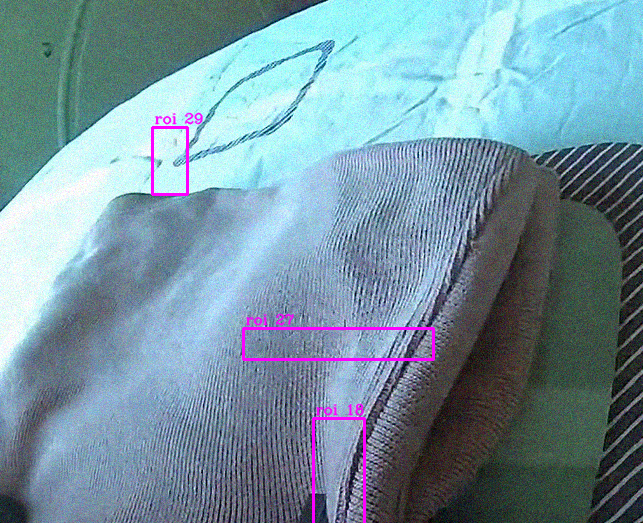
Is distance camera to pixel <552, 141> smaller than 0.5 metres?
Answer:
yes
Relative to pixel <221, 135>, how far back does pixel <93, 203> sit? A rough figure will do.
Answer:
0.07 metres
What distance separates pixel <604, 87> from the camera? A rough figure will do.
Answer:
0.26 metres
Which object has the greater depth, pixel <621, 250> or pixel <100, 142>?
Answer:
pixel <100, 142>
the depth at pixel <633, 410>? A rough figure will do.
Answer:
0.16 metres
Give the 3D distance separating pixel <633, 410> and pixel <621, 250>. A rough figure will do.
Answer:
0.06 metres
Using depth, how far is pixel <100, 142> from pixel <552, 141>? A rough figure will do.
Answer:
0.54 metres
